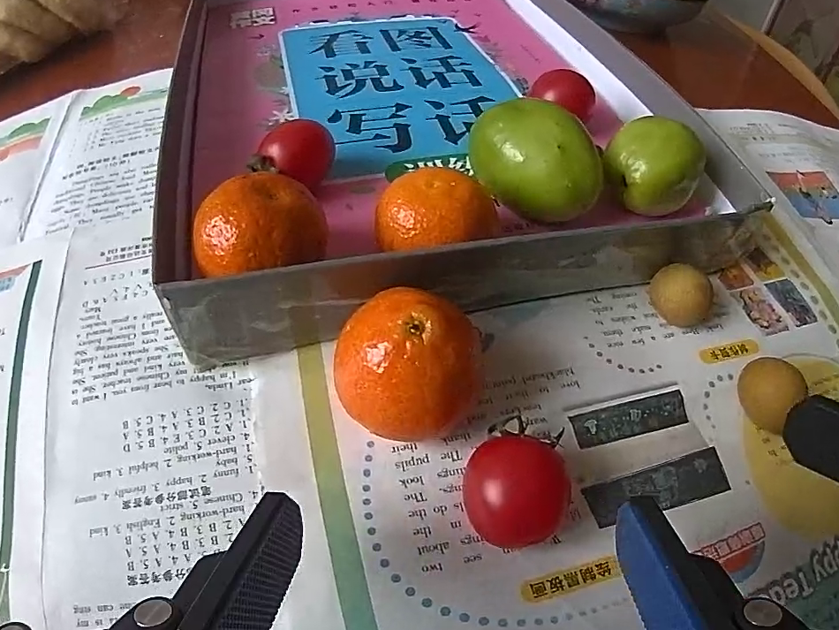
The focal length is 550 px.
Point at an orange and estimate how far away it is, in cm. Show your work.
Pixel: (409, 351)
Edges: (407, 287), (407, 440)
Apparent span = 440 - 287 = 153 px
Real span ~ 4.0 cm
Distance = focal length * real span / apparent span = 550 * 4.0 / 153 = 14.4 cm
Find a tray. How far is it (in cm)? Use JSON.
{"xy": [281, 40], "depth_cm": 27.4}
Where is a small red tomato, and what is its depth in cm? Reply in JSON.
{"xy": [565, 87], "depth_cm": 22.6}
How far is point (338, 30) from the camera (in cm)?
28.8
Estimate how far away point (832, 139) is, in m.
0.341
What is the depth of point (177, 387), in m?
0.158
